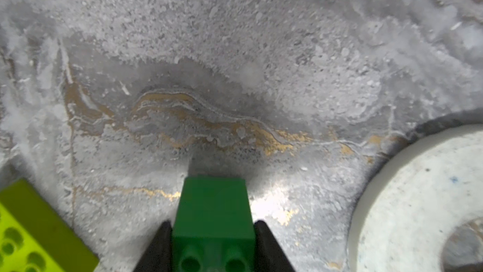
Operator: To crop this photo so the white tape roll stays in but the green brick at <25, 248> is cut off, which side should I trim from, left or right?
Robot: Left
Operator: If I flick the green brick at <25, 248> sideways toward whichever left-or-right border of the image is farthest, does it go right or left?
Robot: Right
